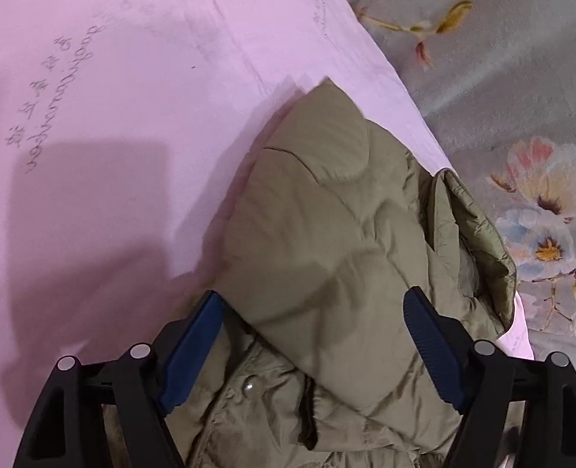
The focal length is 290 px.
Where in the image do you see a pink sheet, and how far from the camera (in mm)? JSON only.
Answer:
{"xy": [101, 97], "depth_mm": 121}

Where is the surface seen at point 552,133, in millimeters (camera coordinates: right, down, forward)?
(382, -139, 264)

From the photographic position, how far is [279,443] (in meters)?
0.112

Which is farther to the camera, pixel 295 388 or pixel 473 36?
pixel 473 36

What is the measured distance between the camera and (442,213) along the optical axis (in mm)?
256

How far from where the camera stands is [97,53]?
0.118 metres

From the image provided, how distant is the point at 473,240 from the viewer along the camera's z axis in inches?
11.73

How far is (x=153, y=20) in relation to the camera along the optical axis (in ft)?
0.449

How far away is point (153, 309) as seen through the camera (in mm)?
122

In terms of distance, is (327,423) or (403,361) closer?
(327,423)

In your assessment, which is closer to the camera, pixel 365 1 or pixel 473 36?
pixel 473 36

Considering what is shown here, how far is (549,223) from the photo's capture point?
36.3 cm

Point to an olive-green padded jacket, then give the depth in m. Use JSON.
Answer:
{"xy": [340, 246], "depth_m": 0.148}

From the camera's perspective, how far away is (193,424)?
0.307ft

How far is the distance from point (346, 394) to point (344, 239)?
0.274 ft

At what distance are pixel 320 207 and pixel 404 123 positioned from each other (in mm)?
257

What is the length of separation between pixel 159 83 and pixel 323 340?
169 millimetres

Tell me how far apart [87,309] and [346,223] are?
0.139 meters

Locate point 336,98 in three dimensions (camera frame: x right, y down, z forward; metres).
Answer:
(0.036, -0.102, 0.198)
